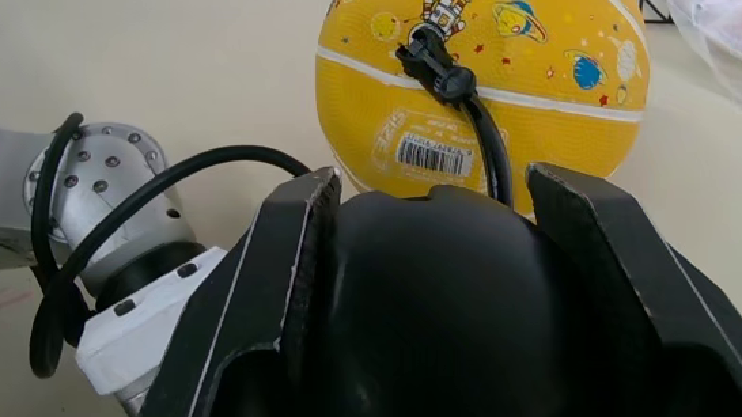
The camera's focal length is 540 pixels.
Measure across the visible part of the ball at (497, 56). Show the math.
Physical span ≈ 13.8 cm
Opposite edges: (321, 32), (648, 78)
Span in the image = √((648 - 321)² + (78 - 32)²) = 330 px
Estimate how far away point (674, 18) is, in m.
0.471
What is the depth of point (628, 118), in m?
0.211
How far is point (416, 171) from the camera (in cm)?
21.7
